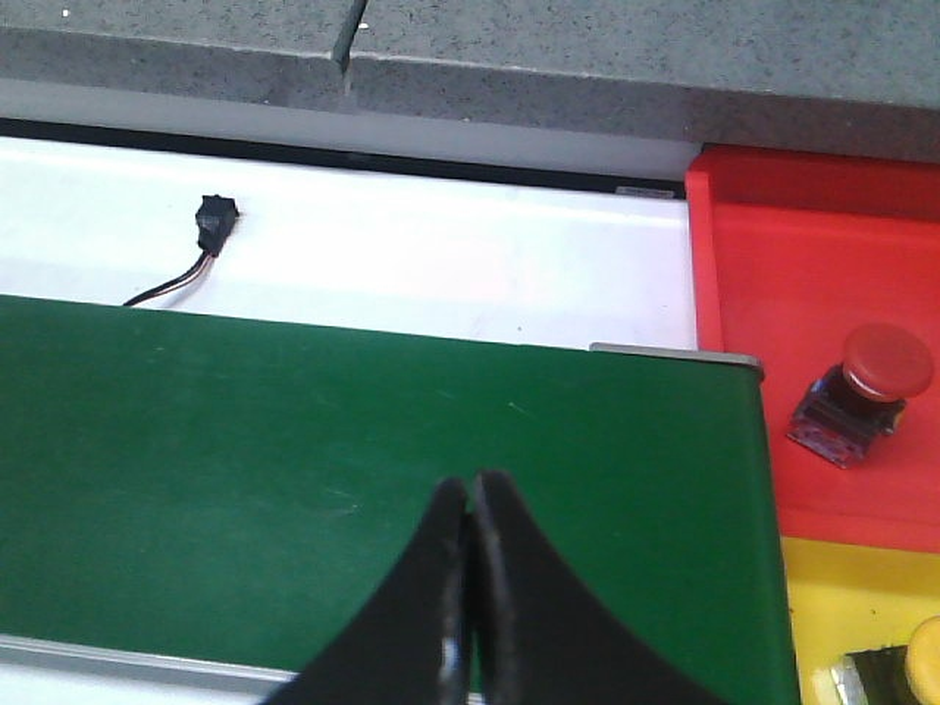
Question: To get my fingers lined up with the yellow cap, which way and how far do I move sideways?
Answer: 6.2 inches right

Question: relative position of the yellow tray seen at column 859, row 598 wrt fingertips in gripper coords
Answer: 7.1 inches right; 6.4 inches down; 7.1 inches forward

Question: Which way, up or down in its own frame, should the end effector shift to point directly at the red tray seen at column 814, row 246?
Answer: down

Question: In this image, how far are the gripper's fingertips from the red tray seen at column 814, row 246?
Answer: around 16.5 inches

